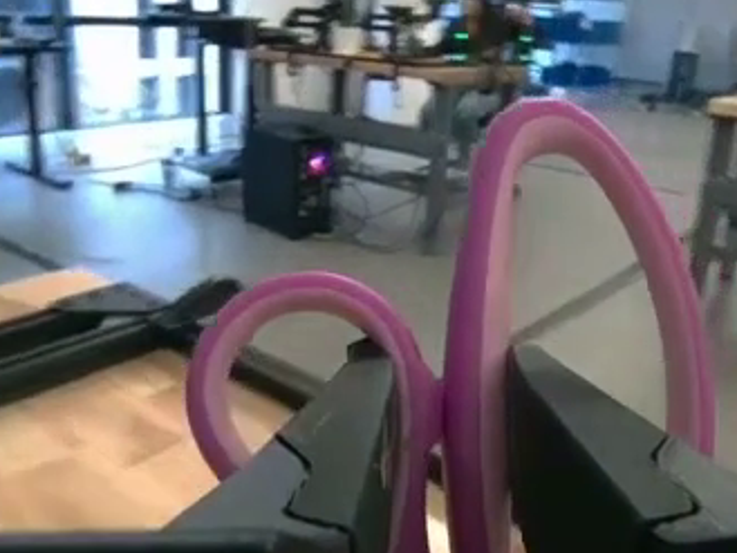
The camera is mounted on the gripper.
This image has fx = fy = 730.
From the camera's viewpoint, the farther of the surface at (25, 345) and the purple-handled scissors located at (563, 245) is the purple-handled scissors located at (563, 245).
From the camera's viewpoint, the farther of the surface at (249, 130) and the surface at (142, 124) is the surface at (142, 124).
From the camera's viewpoint, the farther of the surface at (272, 236) and the surface at (140, 509) is the surface at (272, 236).
From the camera's viewpoint, the farther of the surface at (32, 516) and the surface at (7, 177) is the surface at (7, 177).
The distance from the surface at (140, 509) to the purple-handled scissors located at (563, 245) is 3.3 metres.
